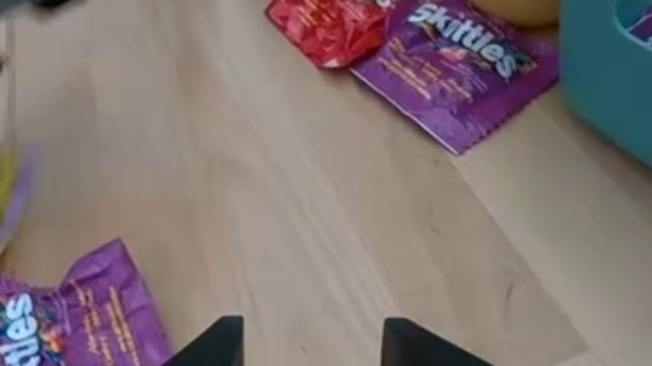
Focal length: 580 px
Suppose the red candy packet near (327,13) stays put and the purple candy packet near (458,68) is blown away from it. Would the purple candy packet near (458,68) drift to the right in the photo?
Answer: yes
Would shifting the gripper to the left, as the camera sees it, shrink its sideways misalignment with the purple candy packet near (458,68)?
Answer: no
